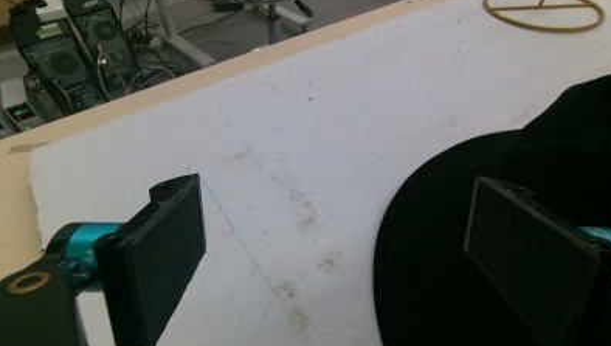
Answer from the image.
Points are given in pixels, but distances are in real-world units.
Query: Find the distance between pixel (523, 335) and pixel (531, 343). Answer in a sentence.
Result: The distance from pixel (523, 335) to pixel (531, 343) is 5 mm.
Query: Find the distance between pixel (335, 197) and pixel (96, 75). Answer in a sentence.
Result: The distance from pixel (335, 197) to pixel (96, 75) is 1376 mm.
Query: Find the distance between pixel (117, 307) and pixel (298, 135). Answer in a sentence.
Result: The distance from pixel (117, 307) to pixel (298, 135) is 280 mm.
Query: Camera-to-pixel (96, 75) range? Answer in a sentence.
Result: From where the picture was taken, pixel (96, 75) is about 1299 mm away.
